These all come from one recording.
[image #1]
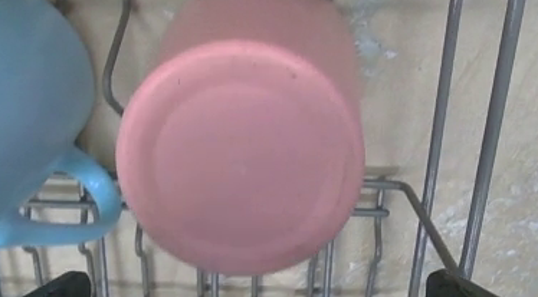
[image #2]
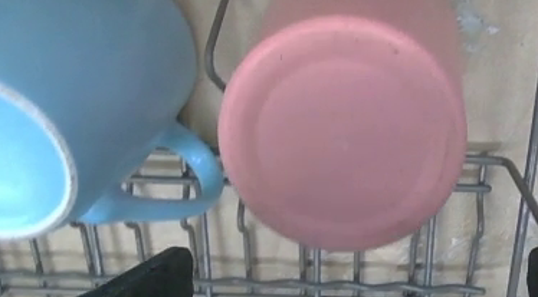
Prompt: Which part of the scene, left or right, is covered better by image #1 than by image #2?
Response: right

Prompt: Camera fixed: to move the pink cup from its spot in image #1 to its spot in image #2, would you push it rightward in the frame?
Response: yes

